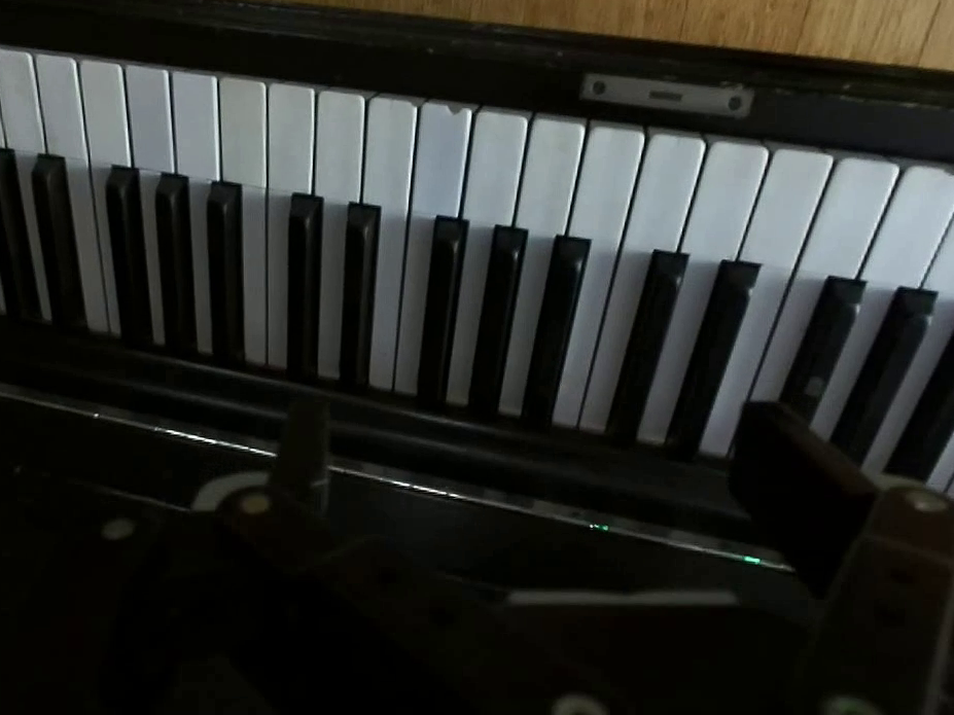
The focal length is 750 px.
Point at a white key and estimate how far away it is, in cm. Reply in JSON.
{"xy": [734, 161], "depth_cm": 30.2}
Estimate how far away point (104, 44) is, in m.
0.358
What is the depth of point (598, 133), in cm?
31.0
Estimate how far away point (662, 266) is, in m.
0.324
